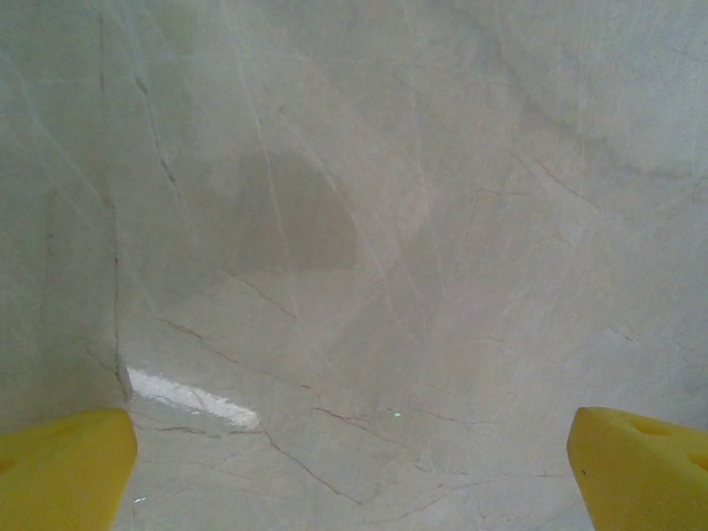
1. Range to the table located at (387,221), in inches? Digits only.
4.4
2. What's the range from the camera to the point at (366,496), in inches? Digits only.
6.1
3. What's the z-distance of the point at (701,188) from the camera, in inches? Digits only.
7.0
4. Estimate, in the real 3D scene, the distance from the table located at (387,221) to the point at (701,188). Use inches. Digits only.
6.0
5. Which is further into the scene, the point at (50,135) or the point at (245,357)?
point at (245,357)
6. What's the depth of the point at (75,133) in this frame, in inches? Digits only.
3.0
